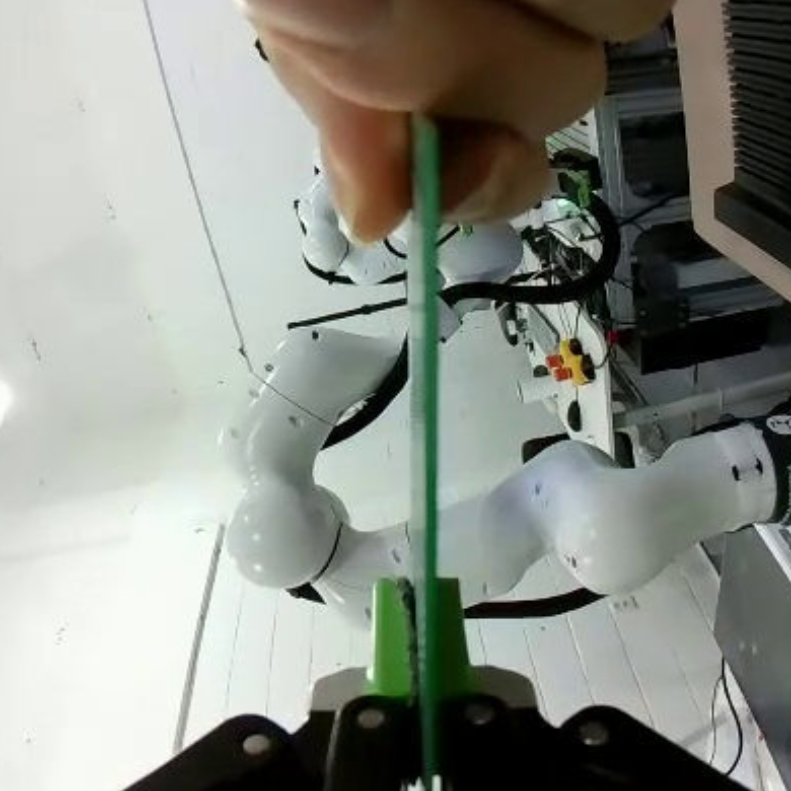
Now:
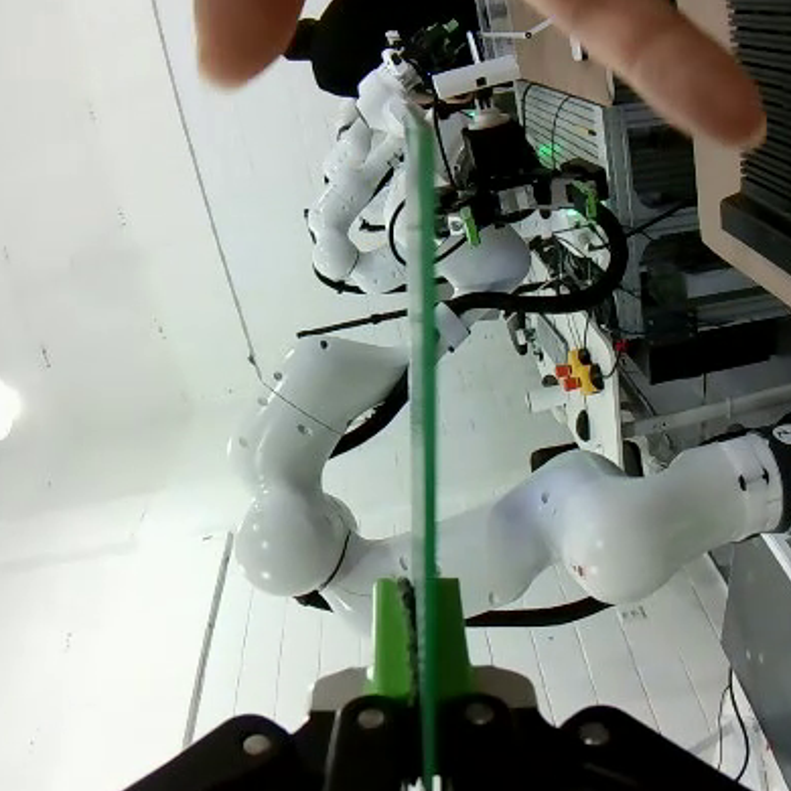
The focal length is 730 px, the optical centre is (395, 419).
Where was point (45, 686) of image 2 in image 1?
[38, 680]
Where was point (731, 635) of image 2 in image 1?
[723, 626]
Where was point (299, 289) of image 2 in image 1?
[289, 280]
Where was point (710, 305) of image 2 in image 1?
[702, 295]
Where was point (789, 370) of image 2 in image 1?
[782, 360]
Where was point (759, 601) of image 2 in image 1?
[752, 591]
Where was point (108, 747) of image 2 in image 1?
[101, 740]
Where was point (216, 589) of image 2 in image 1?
[207, 580]
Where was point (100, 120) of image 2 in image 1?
[89, 112]
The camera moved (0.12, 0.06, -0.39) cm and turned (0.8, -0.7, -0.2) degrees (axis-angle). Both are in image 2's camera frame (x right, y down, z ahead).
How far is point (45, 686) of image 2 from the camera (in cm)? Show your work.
In image 1: (38, 680)
Lens distortion: too large to triangulate
Depth by eye: about 332.9 cm
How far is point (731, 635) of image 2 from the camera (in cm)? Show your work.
In image 1: (723, 626)
Lens distortion: too large to triangulate
Depth by eye: about 113.0 cm
